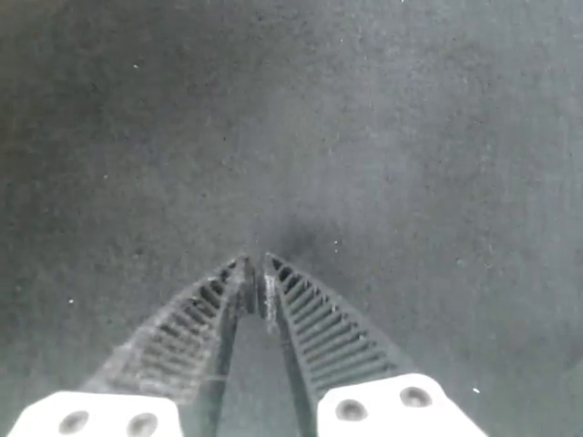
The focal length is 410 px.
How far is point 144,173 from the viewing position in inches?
5.94

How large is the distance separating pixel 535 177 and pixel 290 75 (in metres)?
0.113

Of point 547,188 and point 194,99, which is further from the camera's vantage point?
point 547,188

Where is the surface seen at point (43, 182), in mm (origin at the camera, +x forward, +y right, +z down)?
(145, -85, -11)

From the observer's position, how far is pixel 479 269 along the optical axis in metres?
0.169

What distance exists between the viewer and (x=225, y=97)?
15.9 cm

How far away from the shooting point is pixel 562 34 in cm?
18.9

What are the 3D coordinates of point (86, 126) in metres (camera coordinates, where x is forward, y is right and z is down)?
(0.149, -0.072, -0.031)

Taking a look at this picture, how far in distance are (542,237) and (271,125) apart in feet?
0.404

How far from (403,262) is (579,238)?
0.082m

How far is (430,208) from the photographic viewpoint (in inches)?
6.64

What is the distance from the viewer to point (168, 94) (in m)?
0.156

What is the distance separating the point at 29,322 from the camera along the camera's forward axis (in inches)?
5.48

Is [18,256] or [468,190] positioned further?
[468,190]

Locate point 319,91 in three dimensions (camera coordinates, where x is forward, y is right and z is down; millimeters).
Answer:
(166, 13, -49)

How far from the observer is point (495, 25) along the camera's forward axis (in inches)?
7.22

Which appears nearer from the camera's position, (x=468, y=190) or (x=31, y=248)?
(x=31, y=248)

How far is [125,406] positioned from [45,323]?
8.4 centimetres

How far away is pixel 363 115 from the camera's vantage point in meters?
0.168

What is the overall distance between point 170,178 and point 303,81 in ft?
0.213
